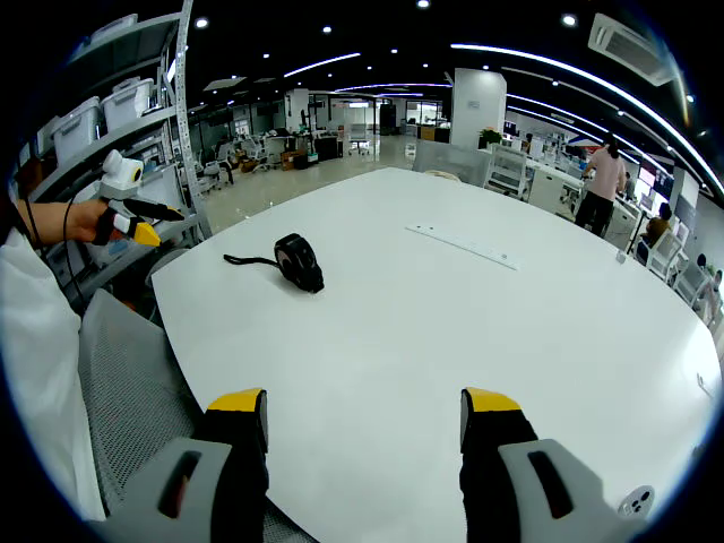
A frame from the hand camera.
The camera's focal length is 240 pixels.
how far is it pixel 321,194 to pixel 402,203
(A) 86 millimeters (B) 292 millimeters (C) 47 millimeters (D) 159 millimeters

B

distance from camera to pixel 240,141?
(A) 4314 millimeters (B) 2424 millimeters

A

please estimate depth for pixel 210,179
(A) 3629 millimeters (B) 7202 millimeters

A

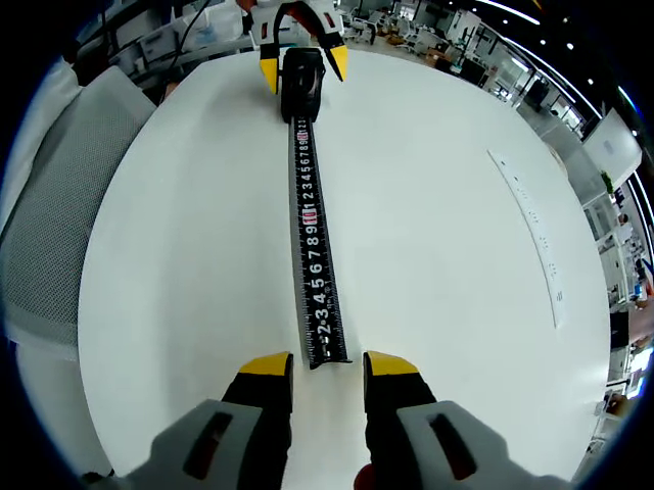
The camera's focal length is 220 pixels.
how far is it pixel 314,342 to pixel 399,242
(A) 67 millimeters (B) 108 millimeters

B

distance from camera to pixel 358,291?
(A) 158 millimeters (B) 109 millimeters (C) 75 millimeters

A

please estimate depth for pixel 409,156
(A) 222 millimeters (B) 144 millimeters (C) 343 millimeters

A

